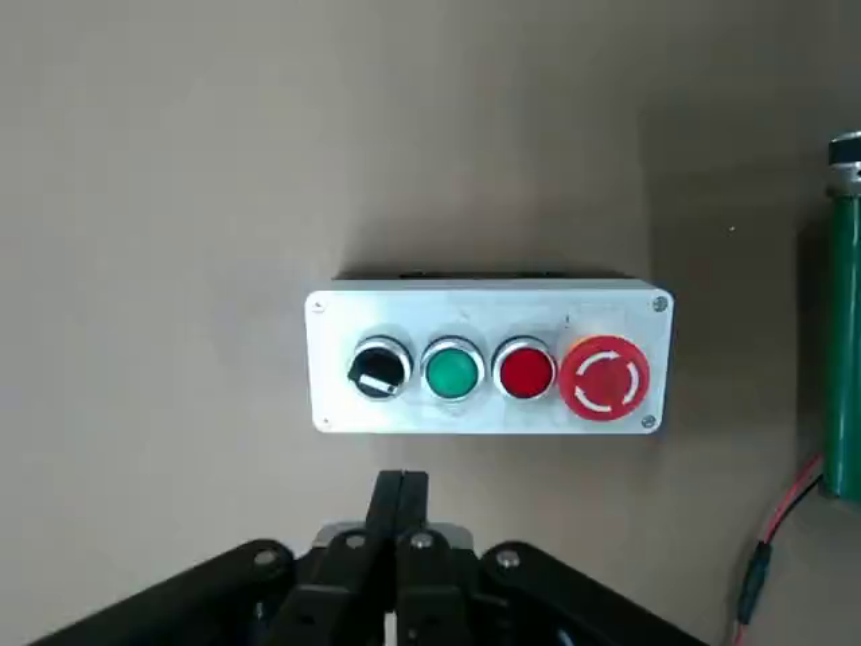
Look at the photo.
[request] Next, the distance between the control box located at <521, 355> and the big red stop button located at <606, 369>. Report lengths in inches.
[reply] 1.4 in
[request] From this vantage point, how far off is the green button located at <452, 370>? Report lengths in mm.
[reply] 236 mm
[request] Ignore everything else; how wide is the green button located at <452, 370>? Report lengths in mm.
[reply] 22 mm
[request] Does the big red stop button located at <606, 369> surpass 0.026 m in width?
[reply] yes
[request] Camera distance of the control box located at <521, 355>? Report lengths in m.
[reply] 0.233 m
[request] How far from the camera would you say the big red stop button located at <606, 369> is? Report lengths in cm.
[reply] 22.4 cm
